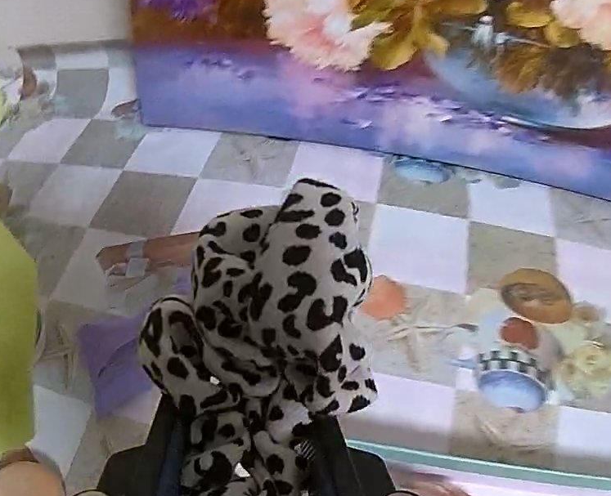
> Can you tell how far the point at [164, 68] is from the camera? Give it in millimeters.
Roughly 375 millimeters.
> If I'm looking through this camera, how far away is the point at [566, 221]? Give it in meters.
Roughly 0.338 meters.
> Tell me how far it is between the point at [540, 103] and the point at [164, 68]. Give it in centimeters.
Roughly 28.8 centimeters.
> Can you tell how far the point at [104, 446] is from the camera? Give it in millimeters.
Roughly 248 millimeters.
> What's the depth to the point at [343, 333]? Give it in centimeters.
Roughly 9.2 centimeters.
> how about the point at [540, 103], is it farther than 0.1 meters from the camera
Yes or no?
Yes.
